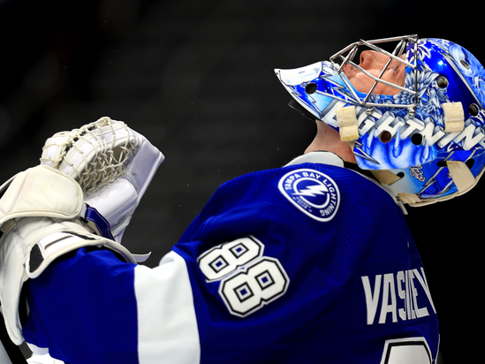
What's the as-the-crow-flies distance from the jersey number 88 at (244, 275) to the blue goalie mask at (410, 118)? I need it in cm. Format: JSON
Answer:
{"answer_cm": 35.7}
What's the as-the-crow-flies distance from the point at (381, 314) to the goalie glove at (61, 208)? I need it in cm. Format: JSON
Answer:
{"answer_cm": 46.3}
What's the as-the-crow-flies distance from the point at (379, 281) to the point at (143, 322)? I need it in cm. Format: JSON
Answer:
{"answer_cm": 32.6}
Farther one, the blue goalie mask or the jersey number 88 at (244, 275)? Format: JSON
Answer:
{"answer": "blue goalie mask"}
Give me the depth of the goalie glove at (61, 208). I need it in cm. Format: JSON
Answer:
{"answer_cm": 97.2}
